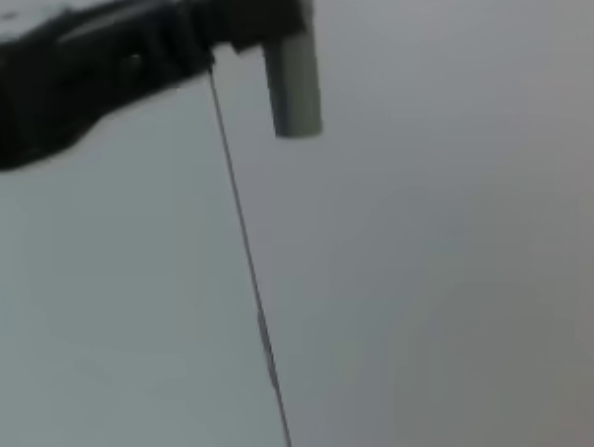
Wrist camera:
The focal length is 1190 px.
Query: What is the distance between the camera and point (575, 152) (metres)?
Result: 0.575 metres
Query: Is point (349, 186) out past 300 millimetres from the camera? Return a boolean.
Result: true
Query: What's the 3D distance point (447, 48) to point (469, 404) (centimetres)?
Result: 18.8 centimetres
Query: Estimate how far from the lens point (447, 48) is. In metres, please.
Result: 0.614 metres
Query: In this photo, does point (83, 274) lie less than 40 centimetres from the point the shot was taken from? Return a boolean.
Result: false
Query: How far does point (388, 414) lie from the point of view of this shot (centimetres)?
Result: 67.1 centimetres
